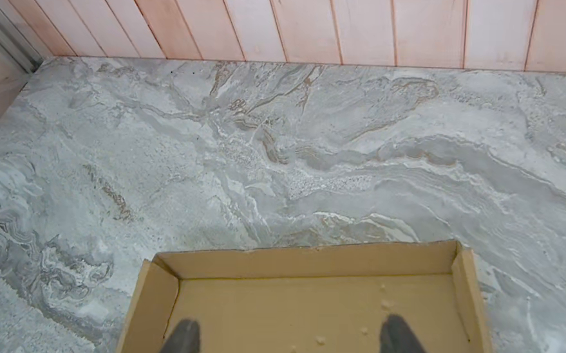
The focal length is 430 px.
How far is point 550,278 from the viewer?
1.218 ft

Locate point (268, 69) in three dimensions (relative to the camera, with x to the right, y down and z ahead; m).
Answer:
(-0.020, -0.137, 0.570)

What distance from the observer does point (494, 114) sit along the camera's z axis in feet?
1.482

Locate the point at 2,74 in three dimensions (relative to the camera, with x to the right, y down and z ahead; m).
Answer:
(-0.480, -0.167, 0.731)

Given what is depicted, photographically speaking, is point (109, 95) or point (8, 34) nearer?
point (109, 95)

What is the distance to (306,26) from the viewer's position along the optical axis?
516 millimetres

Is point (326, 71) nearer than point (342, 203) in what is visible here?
No

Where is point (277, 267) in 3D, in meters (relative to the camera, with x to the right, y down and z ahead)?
(-0.005, 0.074, 0.420)

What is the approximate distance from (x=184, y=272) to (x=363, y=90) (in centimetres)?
27.3

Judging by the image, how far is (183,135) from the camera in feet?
1.818

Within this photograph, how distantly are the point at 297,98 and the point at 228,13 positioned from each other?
0.138 meters

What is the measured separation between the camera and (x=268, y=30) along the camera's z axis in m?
0.541

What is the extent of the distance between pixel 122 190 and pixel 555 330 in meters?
0.452

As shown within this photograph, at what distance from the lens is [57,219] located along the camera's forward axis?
1.778 ft

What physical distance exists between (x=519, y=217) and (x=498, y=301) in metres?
0.075

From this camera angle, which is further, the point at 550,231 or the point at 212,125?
the point at 212,125

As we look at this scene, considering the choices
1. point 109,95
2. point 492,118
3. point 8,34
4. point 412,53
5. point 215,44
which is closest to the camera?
point 492,118

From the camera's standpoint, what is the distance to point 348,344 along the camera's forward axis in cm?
39.1

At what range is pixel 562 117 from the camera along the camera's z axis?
430 millimetres

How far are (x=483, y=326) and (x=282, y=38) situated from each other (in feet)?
1.230

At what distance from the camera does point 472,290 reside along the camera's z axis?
1.091 feet

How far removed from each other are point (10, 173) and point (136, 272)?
0.268m

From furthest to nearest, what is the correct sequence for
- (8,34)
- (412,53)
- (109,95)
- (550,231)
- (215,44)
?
1. (8,34)
2. (109,95)
3. (215,44)
4. (412,53)
5. (550,231)
